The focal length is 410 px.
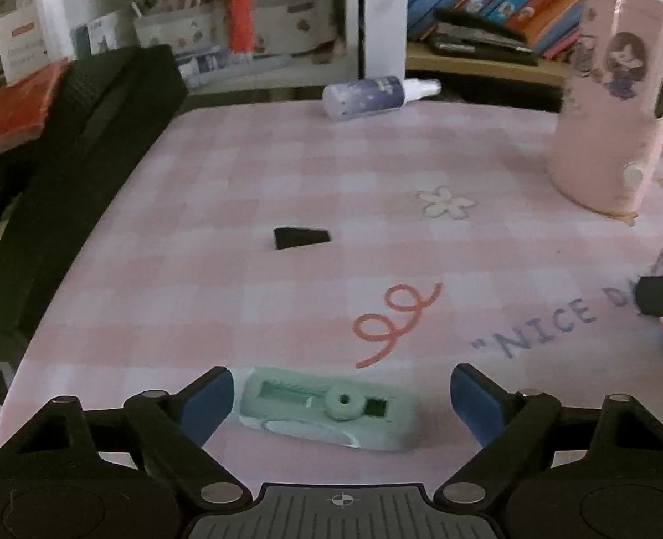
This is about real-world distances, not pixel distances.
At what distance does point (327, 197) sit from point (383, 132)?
0.349 ft

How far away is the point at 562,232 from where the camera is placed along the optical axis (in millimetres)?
238

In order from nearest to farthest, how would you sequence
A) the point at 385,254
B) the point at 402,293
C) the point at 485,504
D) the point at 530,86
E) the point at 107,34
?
the point at 485,504 < the point at 402,293 < the point at 385,254 < the point at 530,86 < the point at 107,34

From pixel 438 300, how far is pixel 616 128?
16.9 centimetres

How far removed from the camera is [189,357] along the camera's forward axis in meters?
0.182

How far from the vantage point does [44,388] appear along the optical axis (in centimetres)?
16.6

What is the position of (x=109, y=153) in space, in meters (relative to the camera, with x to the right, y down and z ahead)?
(-0.176, -0.092, 0.286)

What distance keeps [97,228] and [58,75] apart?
246 mm

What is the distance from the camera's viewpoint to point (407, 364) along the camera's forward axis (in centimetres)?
17.6

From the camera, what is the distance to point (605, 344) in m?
0.175

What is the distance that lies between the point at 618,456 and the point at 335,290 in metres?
0.161

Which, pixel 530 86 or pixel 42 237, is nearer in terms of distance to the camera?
pixel 42 237

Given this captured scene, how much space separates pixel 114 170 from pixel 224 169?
91mm

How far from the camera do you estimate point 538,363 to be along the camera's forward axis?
17.1 centimetres

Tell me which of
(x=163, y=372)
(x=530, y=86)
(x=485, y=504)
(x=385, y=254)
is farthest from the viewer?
(x=530, y=86)

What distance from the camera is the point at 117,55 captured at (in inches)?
14.33

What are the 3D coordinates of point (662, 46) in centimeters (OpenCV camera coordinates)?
(19.4, -13.3, 15.9)

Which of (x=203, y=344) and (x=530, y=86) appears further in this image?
(x=530, y=86)

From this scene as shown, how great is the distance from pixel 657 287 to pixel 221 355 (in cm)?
22.5

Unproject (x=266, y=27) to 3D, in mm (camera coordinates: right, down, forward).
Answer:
(-88, -318, 475)

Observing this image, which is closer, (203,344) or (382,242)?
(203,344)

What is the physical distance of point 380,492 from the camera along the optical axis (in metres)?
0.060

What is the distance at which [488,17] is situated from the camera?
15.58 inches
